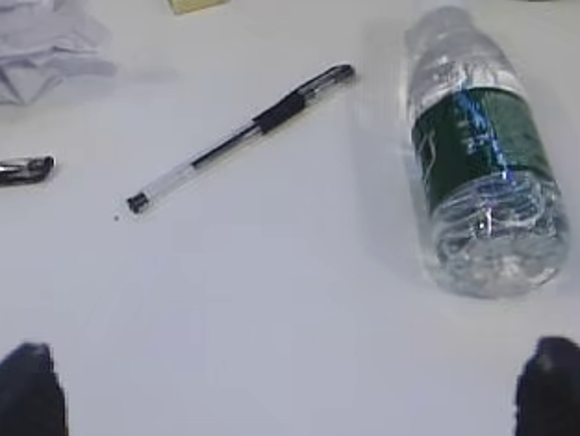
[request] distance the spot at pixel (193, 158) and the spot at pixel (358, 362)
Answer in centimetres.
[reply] Straight line: 14.4 cm.
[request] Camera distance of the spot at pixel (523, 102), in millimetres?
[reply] About 426 mm from the camera.
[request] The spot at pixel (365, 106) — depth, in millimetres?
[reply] Roughly 496 mm from the viewpoint.
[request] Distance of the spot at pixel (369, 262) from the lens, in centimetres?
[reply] Looks like 43.2 cm.
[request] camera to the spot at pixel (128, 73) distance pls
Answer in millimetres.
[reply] 516 mm.
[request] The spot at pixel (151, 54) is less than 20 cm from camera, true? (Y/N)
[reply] N
